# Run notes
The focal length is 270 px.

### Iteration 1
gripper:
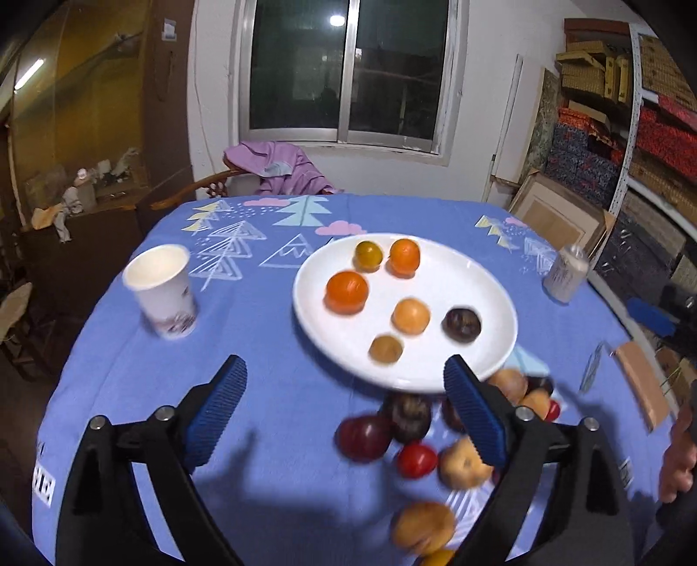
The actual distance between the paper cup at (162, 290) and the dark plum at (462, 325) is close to 29.9 cm.
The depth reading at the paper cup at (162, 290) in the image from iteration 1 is 20.5 cm.

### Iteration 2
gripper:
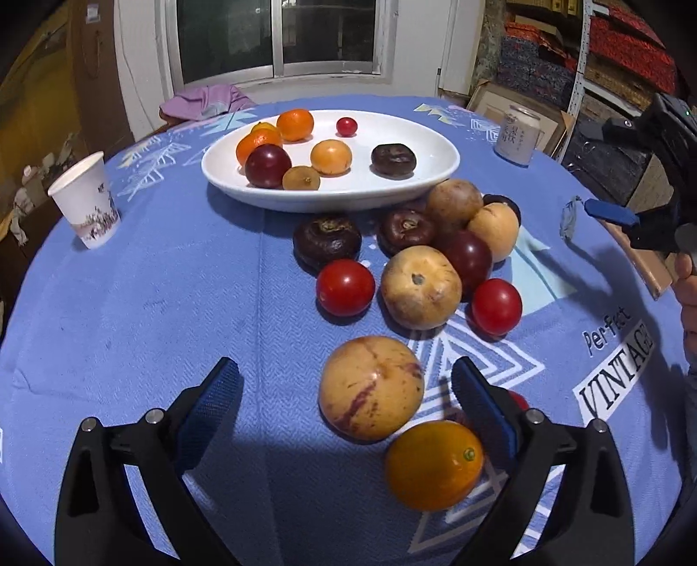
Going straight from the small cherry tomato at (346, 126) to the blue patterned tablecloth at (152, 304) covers 29.7 cm.
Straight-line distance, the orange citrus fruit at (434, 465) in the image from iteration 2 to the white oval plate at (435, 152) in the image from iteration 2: 28.7 cm.
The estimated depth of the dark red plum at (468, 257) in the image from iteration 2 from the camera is 14.1 cm.

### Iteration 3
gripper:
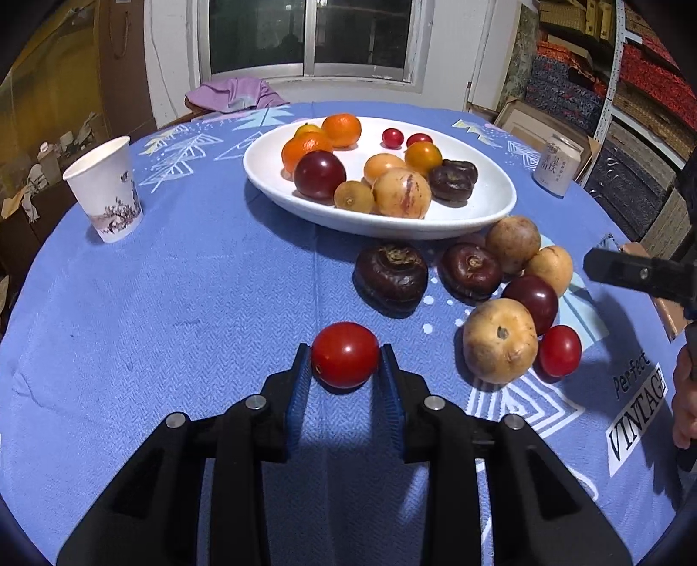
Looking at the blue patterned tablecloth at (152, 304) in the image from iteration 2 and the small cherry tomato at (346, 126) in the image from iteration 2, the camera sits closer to the blue patterned tablecloth.
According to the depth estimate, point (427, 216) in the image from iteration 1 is 53.3 cm from the camera.
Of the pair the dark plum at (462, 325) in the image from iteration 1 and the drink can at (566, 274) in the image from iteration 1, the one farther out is the drink can.
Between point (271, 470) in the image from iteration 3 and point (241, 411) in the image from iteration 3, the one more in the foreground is point (241, 411) in the image from iteration 3.
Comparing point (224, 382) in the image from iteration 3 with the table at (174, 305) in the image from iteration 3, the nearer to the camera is point (224, 382) in the image from iteration 3.
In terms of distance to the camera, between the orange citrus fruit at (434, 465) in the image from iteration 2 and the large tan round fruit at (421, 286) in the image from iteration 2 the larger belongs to the large tan round fruit.
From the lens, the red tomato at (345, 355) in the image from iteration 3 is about 10.8 cm away.
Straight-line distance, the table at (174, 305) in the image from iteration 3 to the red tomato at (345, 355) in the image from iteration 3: 11.4 cm.
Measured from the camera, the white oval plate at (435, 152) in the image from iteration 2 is 25.7 cm away.
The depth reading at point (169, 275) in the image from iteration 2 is 16.4 cm.
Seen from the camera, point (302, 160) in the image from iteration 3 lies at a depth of 18.5 cm.
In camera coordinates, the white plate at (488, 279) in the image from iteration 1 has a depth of 32.6 cm.
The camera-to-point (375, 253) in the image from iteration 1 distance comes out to 34.6 cm.
